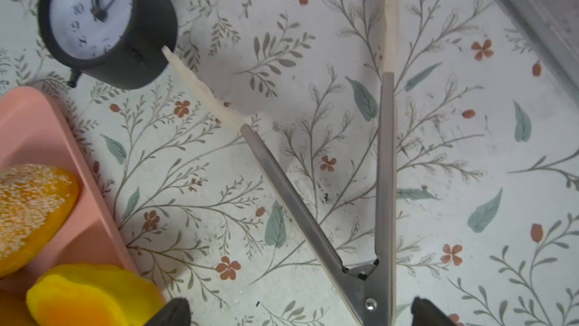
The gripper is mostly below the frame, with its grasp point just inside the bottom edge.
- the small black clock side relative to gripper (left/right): left
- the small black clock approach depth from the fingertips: 15.7 cm
